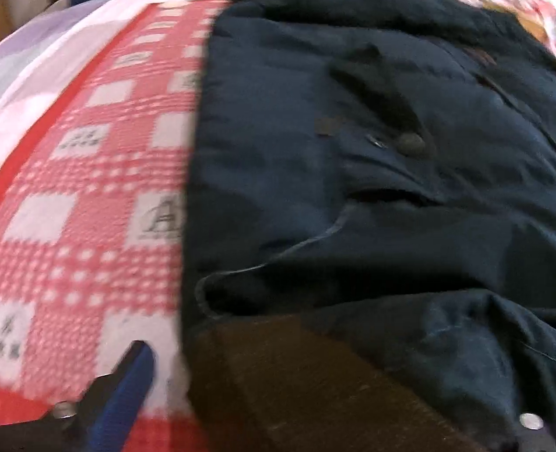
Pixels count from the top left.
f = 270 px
Estimate depth: pixel (197,208). [millimetres] A rough figure will do.

118

Estimate depth: pixel (303,102). [millimetres] A rough figure will do.

172

Estimate depth: pixel (215,160). [millimetres] A rough figure will do.

130

Estimate depth: pixel (167,81). [millimetres] A rough figure will do.

203

Estimate depth: pixel (166,79). [millimetres] A rough figure will do.

206

Estimate depth: pixel (308,8). [millimetres] A rough figure will do.

275

